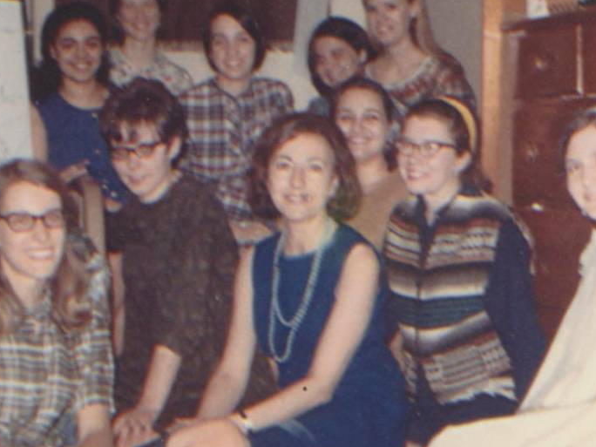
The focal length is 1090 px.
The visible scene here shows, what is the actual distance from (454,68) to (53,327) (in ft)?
5.17

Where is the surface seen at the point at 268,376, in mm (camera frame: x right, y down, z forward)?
(-61, 318, 2261)

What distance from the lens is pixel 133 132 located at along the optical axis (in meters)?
2.39

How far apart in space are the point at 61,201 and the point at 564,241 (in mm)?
1189

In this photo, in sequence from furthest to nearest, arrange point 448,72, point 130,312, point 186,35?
point 186,35 > point 448,72 > point 130,312

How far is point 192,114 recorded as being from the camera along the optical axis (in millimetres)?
3075

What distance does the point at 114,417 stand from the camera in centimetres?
224

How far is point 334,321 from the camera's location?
2113mm

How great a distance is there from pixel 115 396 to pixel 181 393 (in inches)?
6.2

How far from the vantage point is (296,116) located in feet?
7.38

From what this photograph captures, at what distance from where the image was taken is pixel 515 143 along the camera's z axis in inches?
105

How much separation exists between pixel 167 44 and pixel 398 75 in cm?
153

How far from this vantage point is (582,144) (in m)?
1.96

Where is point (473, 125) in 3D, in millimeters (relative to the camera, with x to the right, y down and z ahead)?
(374, -208, 2335)

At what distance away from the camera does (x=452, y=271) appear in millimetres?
2222

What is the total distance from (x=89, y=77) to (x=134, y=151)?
2.51ft

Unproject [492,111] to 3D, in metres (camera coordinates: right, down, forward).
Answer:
(0.53, -0.30, 2.98)

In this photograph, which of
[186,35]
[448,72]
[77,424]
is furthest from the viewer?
[186,35]

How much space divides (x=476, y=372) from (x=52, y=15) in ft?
5.45

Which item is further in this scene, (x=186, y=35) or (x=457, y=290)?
(x=186, y=35)

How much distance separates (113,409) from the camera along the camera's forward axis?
2.05m

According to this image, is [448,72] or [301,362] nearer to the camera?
[301,362]

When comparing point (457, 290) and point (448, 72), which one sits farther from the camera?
point (448, 72)
